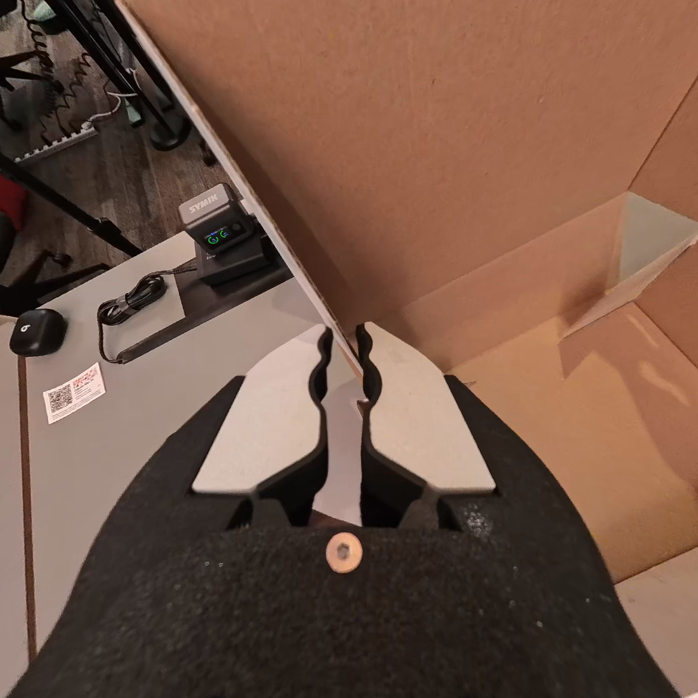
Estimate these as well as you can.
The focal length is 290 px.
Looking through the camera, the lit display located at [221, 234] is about 39 cm away.
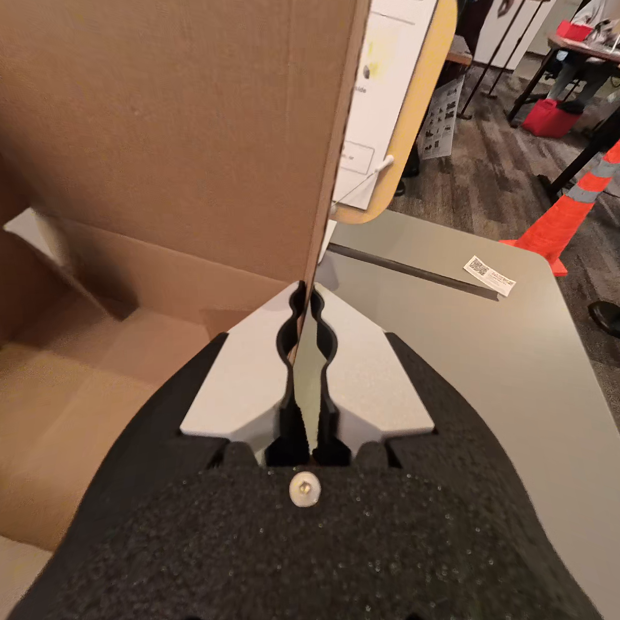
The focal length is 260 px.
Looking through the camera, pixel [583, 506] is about 29 cm away.
